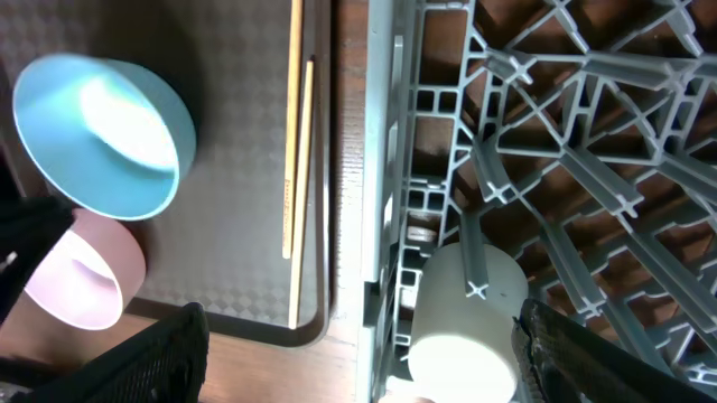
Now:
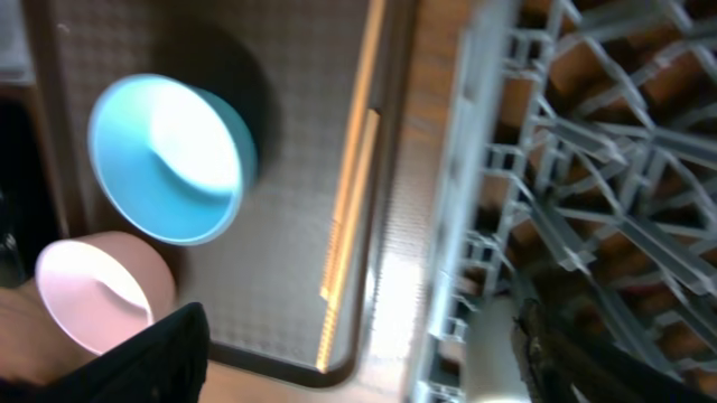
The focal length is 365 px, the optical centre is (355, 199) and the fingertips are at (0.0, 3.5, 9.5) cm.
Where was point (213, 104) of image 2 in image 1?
[131, 78]
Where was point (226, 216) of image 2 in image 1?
[174, 189]
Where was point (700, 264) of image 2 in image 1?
[626, 191]
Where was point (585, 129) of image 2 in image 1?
[514, 58]
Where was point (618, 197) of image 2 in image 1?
[560, 130]
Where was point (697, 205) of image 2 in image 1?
[640, 131]
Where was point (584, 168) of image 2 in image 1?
[524, 103]
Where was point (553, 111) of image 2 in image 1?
[485, 42]
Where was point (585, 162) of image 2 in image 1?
[524, 97]
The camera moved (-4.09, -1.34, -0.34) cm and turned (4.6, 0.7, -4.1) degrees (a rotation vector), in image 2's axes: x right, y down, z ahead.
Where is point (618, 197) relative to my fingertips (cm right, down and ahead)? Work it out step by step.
In image 1: (560, 130)
Lens distortion: small
With the camera's turn undone = (560, 130) rotated by (-4.6, -0.7, 4.1) degrees = (555, 175)
Parallax in x = 555 − 618 = -63 px
Pixels from centre = 555 − 355 = 200 px
Depth = (focal length × move right − pixels from centre × move ahead) ÷ parallax = (365 × (-4.09) − 200 × (-0.34)) ÷ (-63) = (-1492.85 − (-68)) ÷ (-63) = -1424.85 ÷ (-63) = 22.6 cm
Right of the camera ≈ 16.6 cm
Down from the camera ≈ -0.1 cm
Offset = (right, down, depth) − fingertips = (16.6, -0.1, 22.6) − (0.0, 3.5, 9.5) = (16.6, -3.6, 13.1) cm
If I closed now, would that point be between the fingertips? no
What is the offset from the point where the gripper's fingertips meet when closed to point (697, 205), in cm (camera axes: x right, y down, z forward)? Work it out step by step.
In image 1: (640, 131)
Lens distortion: small
With the camera's turn undone = (640, 131) rotated by (-4.6, -0.7, 4.1) degrees = (633, 181)
Parallax in x = 633 − 697 = -64 px
Pixels from centre = 633 − 355 = 278 px
Depth = (focal length × move right − pixels from centre × move ahead) ÷ parallax = (365 × (-4.09) − 278 × (-0.34)) ÷ (-64) = (-1492.85 − (-94.52)) ÷ (-64) = -1398.33 ÷ (-64) = 21.8 cm
Right of the camera ≈ 20.7 cm
Down from the camera ≈ 0.3 cm
Offset = (right, down, depth) − fingertips = (20.7, 0.3, 21.8) − (0.0, 3.5, 9.5) = (20.7, -3.2, 12.3) cm
If I closed now, would that point be between the fingertips? no
